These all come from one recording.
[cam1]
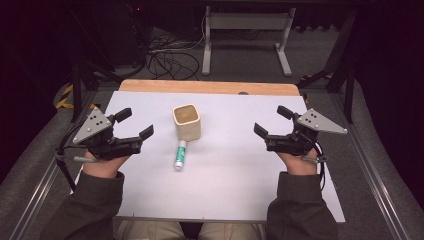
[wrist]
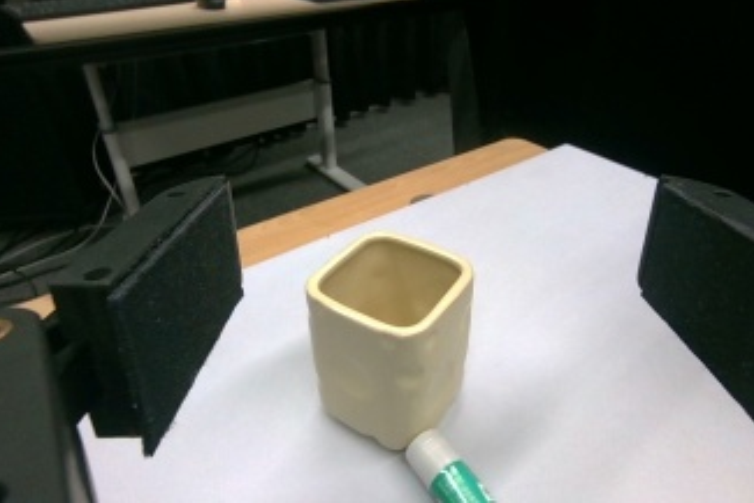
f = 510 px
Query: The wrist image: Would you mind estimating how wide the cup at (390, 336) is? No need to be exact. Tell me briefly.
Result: About 95 millimetres, judging by the image.
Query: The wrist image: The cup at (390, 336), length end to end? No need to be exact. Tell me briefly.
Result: I'd guess 134 millimetres.
